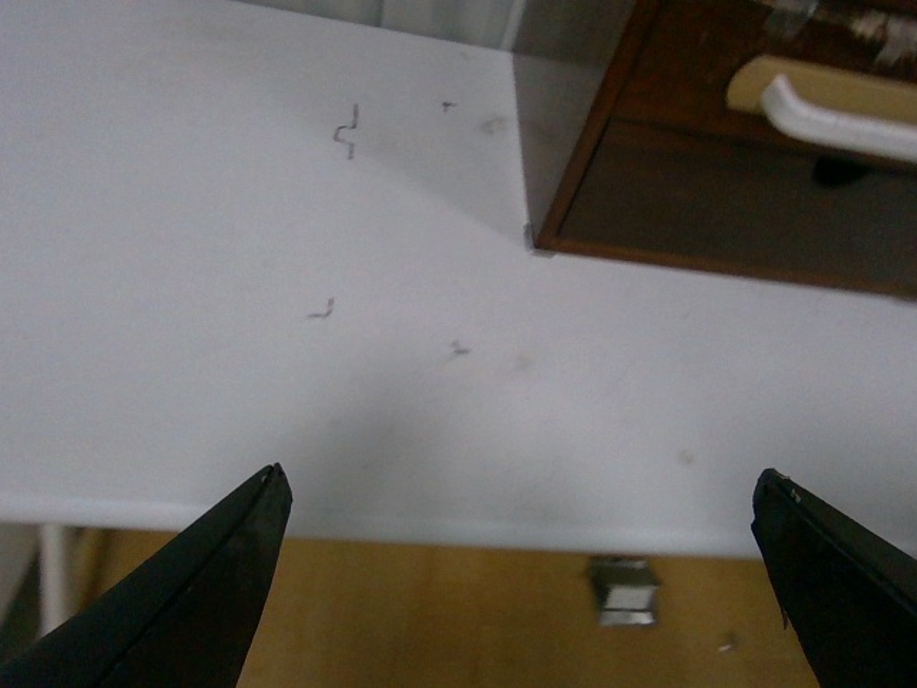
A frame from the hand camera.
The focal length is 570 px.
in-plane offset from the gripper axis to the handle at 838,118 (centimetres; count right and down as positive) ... 19, -3
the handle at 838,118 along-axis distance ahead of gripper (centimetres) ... 23
